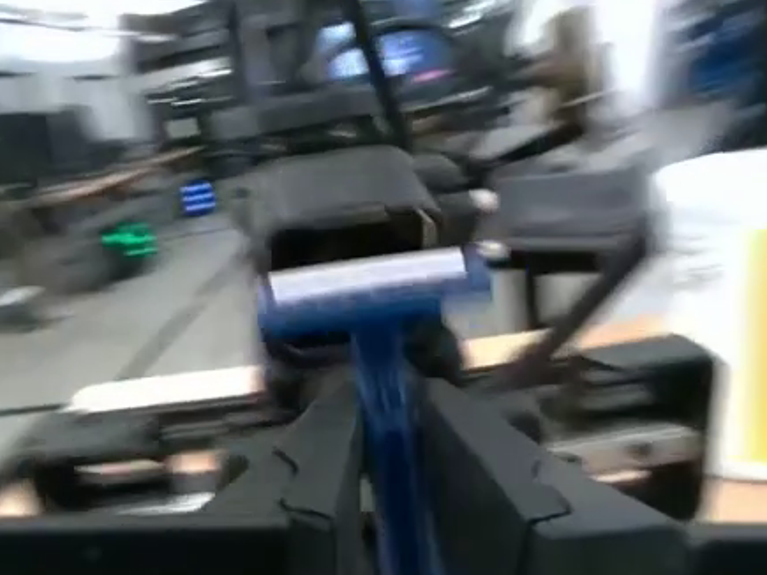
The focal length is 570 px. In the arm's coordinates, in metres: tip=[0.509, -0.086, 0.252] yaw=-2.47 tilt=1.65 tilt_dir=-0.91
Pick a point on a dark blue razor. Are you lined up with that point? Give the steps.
Dark blue razor: at (372, 293)
Spot straight below the gripper: (385, 397)
Error right in the image ≈ 0.001 m
Error up in the image ≈ -0.007 m, after correcting for the viewing angle (in raw pixels, the point is above the landing spot)
Image right, in the arm's axes = (cos(yaw), sin(yaw)) = (cos(-2.47), sin(-2.47)) = (-0.783, -0.622)
Image up, in the arm's axes = (-sin(yaw), cos(yaw)) = (0.622, -0.783)
Move = error right * image right + error up * image up = 0.001 * (-0.783, -0.622) + (-0.007) * (0.622, -0.783) = (-0.005, 0.005) m
Goal = tip + move = (0.509, -0.086) + (-0.005, 0.005) = (0.504, -0.081) m
Length of the move = sqrt((-0.005)^2 + 0.005^2) = 0.007 m
Lined up (within 0.02 m)? 0.007 < 0.02, so yes
